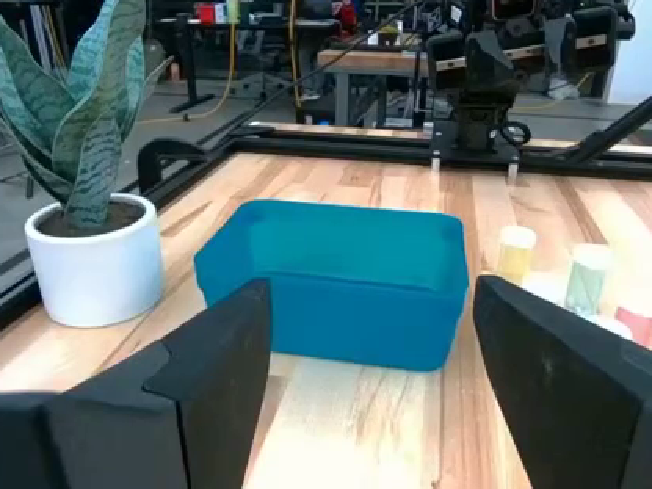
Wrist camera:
<question>How far apart sideways are the gripper tips and the plant at (x=85, y=207), and in what direction?
A) right by 19.5 cm B) left by 19.5 cm</question>
<answer>B</answer>
<question>Along the direction of approach, how far does the plant at (x=85, y=207) lie ahead of the tips?
A) 80.9 cm B) 45.5 cm C) 25.6 cm</question>
<answer>C</answer>
